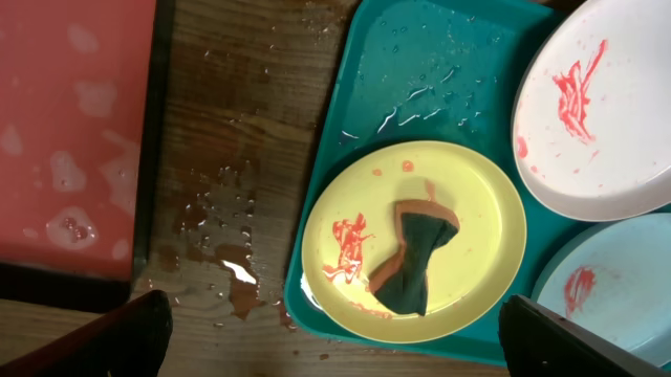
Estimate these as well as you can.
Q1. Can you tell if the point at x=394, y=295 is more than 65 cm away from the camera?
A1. No.

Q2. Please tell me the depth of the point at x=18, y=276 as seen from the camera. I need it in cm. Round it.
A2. Its depth is about 27 cm.

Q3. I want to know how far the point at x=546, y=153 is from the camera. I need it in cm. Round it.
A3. Approximately 27 cm.

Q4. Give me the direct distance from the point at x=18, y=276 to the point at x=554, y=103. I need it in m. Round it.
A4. approx 0.44 m

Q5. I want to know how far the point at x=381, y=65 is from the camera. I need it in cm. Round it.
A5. Depth: 25 cm.

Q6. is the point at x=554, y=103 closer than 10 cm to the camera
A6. No.

